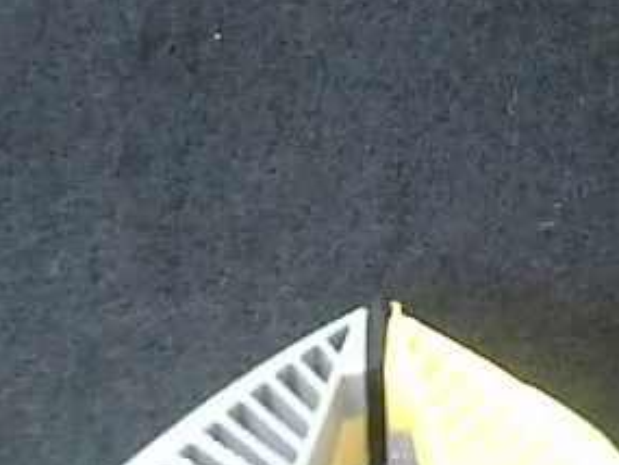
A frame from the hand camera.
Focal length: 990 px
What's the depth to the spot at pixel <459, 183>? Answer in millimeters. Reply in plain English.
Its depth is about 145 mm.
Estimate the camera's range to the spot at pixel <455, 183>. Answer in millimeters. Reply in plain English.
It's about 145 mm away.
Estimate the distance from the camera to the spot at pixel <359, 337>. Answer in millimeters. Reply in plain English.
Roughly 123 mm from the viewpoint.
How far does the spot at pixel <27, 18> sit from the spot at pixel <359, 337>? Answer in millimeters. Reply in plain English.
About 73 mm.
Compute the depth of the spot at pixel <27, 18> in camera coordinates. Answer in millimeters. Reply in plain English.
It's roughly 153 mm from the lens.
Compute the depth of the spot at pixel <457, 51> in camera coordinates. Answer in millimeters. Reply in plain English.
The spot at pixel <457, 51> sits about 147 mm away.
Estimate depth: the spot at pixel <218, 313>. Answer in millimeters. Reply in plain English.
146 mm or so.
